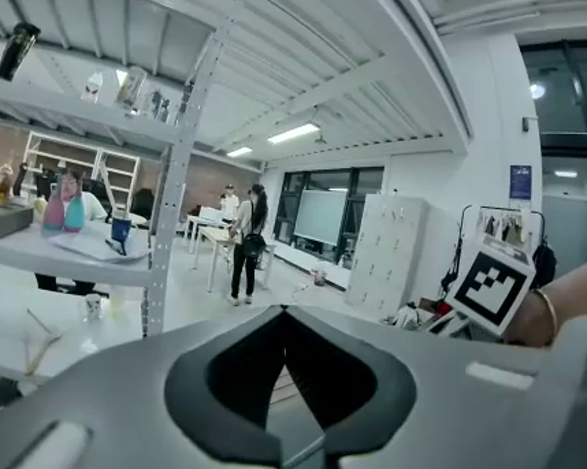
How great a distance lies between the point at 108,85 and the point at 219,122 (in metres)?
2.221

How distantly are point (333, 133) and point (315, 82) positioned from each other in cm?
147.4

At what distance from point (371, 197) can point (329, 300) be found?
1831 millimetres

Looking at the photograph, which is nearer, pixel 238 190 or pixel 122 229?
pixel 122 229

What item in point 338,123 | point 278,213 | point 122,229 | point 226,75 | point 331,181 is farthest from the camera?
point 278,213

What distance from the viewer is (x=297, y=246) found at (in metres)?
5.405

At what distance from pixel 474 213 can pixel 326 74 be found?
8.268 ft

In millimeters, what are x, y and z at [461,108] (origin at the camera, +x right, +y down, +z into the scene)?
(2080, -1451, 1831)

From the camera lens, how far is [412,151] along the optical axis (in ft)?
9.834

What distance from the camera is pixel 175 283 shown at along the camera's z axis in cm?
266.1

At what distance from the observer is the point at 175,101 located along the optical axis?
284.0cm

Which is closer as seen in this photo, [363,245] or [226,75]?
[226,75]

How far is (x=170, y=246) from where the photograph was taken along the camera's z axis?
0.545m

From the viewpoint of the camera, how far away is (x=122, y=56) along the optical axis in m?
0.579

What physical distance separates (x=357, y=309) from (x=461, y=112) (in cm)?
314.8

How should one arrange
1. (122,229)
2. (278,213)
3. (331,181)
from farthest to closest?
(278,213), (331,181), (122,229)

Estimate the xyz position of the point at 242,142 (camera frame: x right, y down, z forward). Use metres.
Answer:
(-1.189, -2.140, 4.442)

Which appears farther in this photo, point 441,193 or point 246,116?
point 246,116

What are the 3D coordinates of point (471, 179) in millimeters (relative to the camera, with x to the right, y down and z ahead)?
(2562, -702, 2384)

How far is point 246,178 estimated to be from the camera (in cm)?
560.4

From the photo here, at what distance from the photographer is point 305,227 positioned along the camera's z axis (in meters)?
5.255

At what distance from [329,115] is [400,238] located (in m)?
2.130

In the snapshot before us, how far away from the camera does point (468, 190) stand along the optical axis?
2421mm
